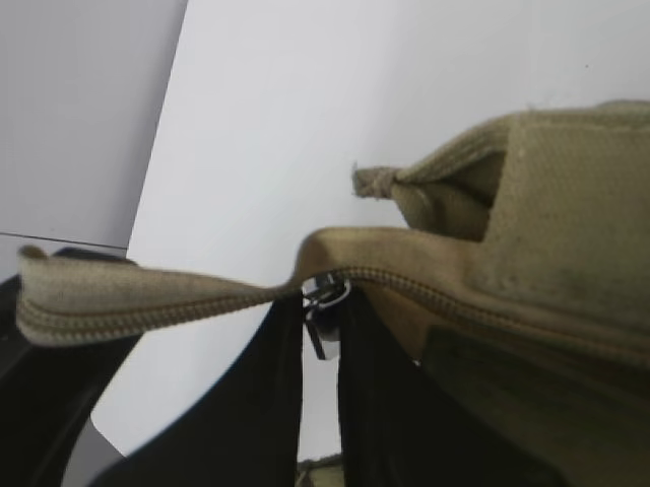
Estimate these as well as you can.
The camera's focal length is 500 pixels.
(1) How much distance separates the camera from the point at 286,312?
Solution: Roughly 10.4 centimetres
(2) From where the camera stands, is the point at 236,206 or the point at 367,412 closer?
Solution: The point at 367,412
(3) I'd like the distance from the camera to the point at 174,267.
Solution: Roughly 46.9 centimetres
(4) What's the distance from my viewpoint to the point at 182,76?
Solution: Roughly 49.3 centimetres
(5) Guess how far the point at 269,241 is from the lens.
Solution: Roughly 39.2 centimetres
(6) How far does the point at 286,312 sit from the point at 223,347?
Solution: Roughly 33.1 centimetres
(7) How far would I have to move to get from the point at 174,267 to the point at 182,76 in a straight line?
Solution: Roughly 18.7 centimetres
